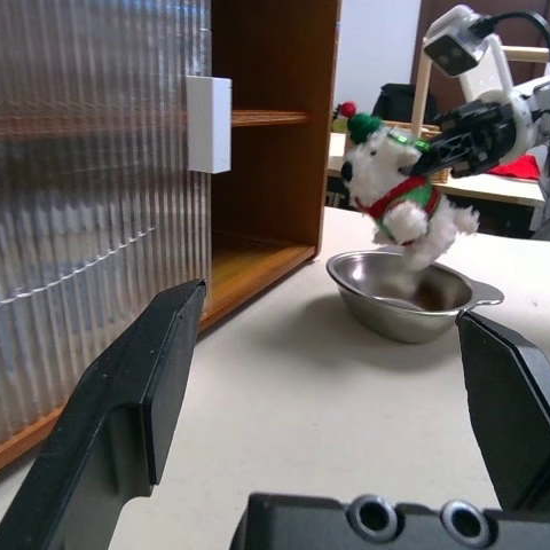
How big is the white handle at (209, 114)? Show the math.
Physical size ~ 5.6 cm
Edges: (209, 77), (209, 173)
Apparent size = 173 - 77 = 96 px
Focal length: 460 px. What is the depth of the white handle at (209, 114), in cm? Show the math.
Depth = focal length * physical size / apparent size = 460 * 5.6 / 96 = 26.8 cm
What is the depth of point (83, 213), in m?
0.225
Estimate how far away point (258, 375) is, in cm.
32.4
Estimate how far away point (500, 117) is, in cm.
36.0
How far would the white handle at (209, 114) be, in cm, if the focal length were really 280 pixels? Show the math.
Depth = focal length * physical size / apparent size = 280 * 5.6 / 96 = 16.3 cm
